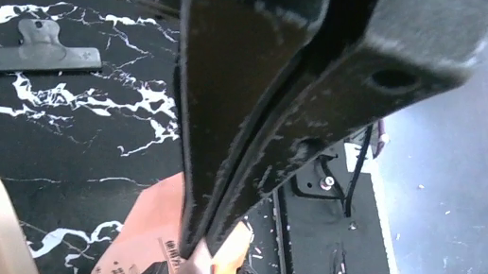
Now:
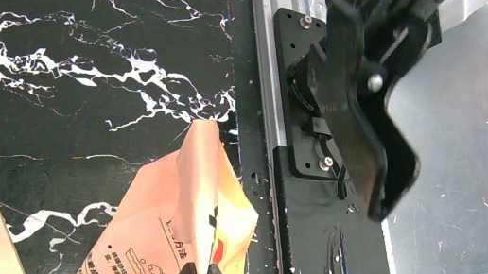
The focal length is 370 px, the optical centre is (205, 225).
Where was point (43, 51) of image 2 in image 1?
[62, 86]
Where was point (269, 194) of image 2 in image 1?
[272, 212]
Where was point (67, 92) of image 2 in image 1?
[84, 121]
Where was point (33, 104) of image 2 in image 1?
[53, 133]
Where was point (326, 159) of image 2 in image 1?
[327, 179]
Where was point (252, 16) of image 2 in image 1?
hidden
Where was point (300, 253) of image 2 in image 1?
[303, 269]
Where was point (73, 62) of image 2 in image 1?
[89, 95]
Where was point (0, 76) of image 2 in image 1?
[25, 108]
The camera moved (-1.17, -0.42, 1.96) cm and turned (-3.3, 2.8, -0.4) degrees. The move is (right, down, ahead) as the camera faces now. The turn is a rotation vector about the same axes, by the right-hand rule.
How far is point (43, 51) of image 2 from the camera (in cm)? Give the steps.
Match in image 1: (62, 86)
Lens distortion: small
Without the rotation = (62, 86) rotated by (3.3, -2.8, 0.4) degrees = (38, 57)
Parallax in y = 57 - 51 = 6 px, too small to triangulate
Depth by eye ≈ 30.2 cm
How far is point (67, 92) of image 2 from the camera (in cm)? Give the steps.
Match in image 1: (84, 121)
Lens distortion: small
Without the rotation = (84, 121) rotated by (3.3, -2.8, 0.4) degrees = (62, 95)
Parallax in x = 62 - 67 = -5 px, too small to triangulate
Depth by eye ≈ 30.1 cm
